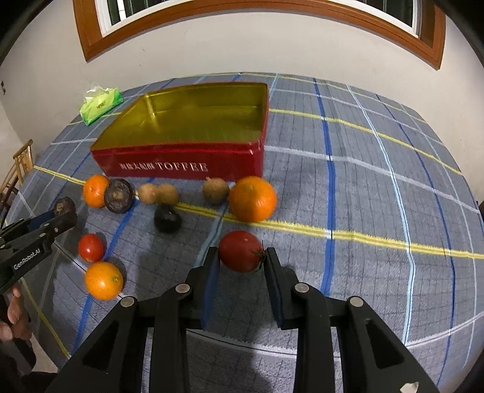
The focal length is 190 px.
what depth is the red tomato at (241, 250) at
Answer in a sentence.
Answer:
By my estimate, the red tomato at (241, 250) is 10.9 cm from the camera.
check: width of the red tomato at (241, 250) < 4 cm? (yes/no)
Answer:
Yes
